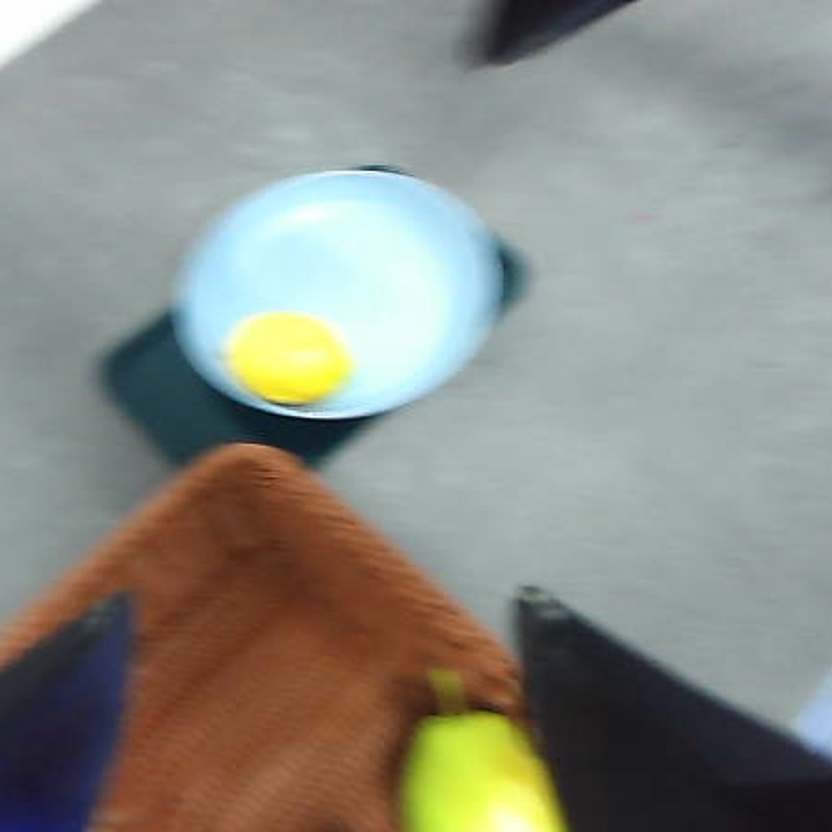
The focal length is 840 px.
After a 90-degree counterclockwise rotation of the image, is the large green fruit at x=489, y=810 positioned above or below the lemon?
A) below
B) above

B

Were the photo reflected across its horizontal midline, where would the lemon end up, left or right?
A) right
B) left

B

